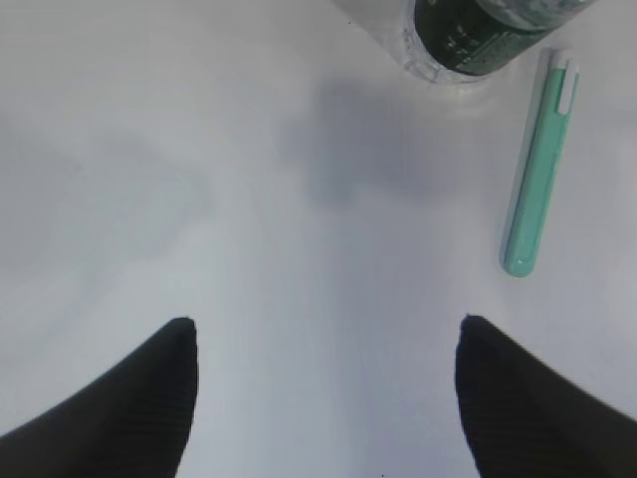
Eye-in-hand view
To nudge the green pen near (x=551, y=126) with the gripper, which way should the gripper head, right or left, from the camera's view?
right
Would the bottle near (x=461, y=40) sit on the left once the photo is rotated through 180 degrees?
yes
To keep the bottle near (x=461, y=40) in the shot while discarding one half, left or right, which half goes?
left
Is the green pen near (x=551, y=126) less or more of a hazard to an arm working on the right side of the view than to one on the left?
more
